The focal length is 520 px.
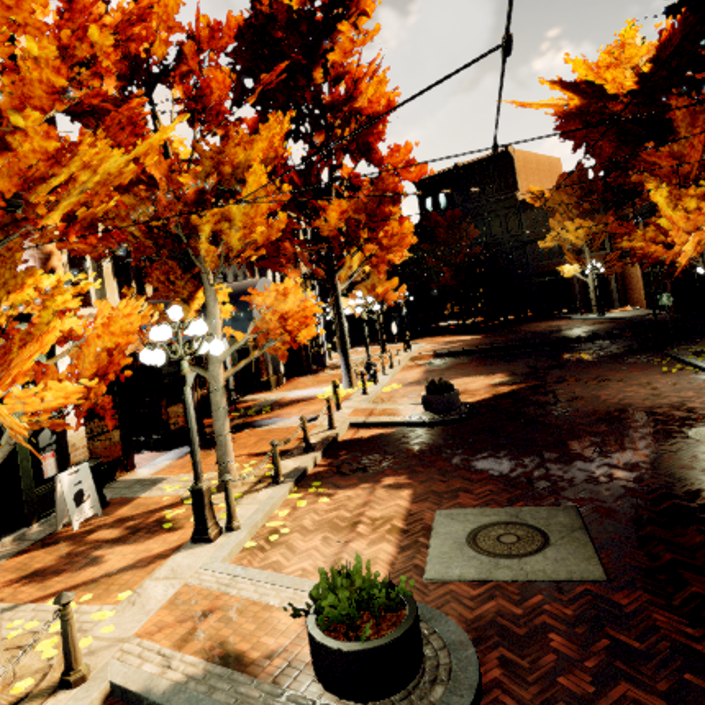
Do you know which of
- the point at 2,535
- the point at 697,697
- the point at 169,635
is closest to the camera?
the point at 697,697

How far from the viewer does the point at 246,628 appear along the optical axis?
612cm

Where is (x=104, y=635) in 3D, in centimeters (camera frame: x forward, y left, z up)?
(630, 286, -319)

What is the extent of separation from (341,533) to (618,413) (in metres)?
7.82

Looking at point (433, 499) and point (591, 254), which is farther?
point (591, 254)

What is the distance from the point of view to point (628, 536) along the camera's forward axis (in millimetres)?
7262

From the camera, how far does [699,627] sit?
5.46 metres

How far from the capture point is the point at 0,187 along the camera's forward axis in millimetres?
4569

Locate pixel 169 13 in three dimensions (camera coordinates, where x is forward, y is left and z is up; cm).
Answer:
(940, 359, 664)

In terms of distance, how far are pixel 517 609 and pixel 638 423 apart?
7370 mm

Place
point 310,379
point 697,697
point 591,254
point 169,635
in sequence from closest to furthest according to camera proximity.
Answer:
point 697,697 → point 169,635 → point 310,379 → point 591,254

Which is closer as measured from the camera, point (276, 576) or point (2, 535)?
point (276, 576)

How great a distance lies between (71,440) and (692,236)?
56.0 feet

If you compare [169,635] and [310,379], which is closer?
[169,635]

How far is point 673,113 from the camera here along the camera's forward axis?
15.0 metres

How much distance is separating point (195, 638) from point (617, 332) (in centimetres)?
2614

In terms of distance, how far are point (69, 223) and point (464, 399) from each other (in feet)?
42.6

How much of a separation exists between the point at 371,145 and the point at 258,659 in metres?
15.0

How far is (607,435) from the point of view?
1139 cm

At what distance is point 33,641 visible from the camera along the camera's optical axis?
202 inches

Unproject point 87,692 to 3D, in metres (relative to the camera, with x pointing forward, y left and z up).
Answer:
(5.36, 2.57, -3.24)

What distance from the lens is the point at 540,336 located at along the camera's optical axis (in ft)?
96.9

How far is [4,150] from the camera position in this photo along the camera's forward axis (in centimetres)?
436
